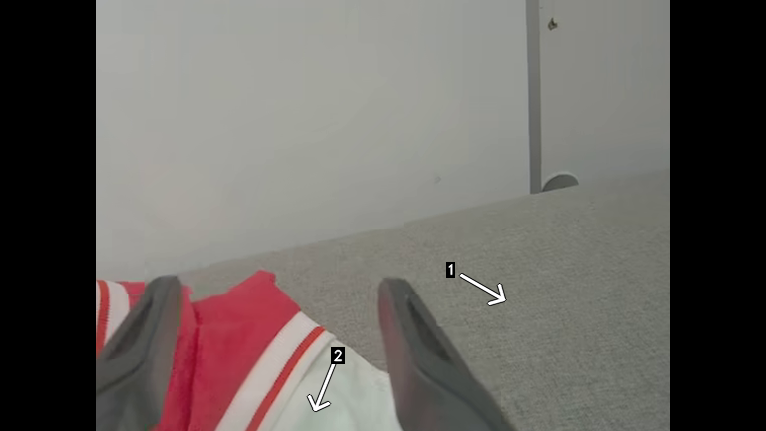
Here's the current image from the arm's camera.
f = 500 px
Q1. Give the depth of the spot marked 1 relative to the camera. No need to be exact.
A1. Roughly 30 cm.

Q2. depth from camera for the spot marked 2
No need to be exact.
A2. Roughly 18 cm.

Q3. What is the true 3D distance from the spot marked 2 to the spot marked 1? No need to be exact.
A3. Roughly 15 cm.

